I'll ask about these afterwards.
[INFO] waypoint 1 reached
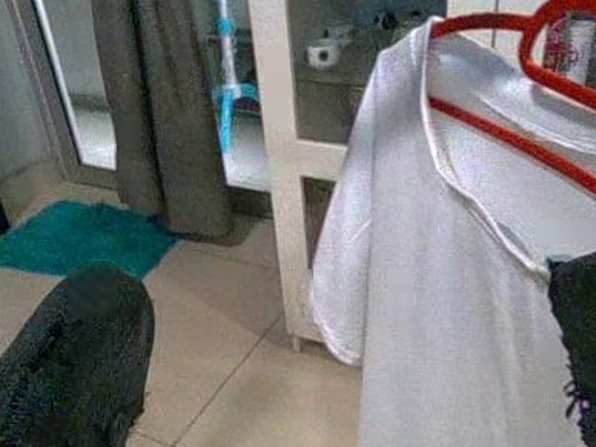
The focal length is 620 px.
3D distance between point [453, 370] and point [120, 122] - 1134 mm.
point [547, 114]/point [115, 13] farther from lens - Point [115, 13].
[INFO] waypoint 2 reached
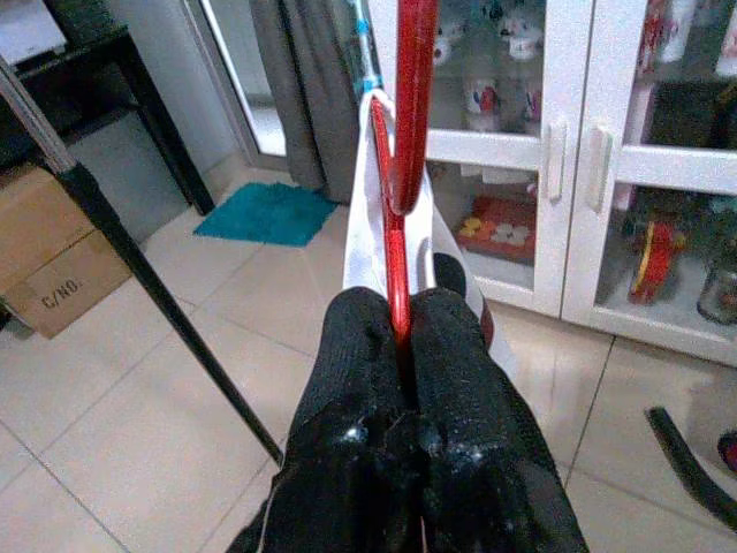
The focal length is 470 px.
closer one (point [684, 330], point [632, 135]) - Point [632, 135].
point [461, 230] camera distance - 1104 mm.
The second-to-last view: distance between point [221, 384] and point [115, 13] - 768 mm.
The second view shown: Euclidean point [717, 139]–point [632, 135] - 105 mm.
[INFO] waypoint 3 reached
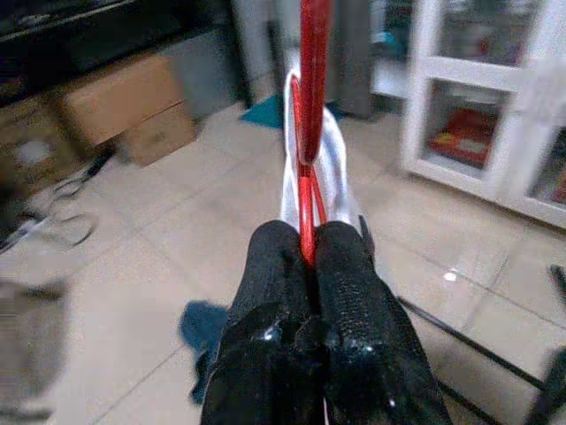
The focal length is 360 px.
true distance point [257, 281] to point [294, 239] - 20 mm.
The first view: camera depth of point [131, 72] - 1317 mm.
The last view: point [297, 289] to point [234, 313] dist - 13 mm.
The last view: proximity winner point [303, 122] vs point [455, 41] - Point [303, 122].
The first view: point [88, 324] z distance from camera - 78 mm.
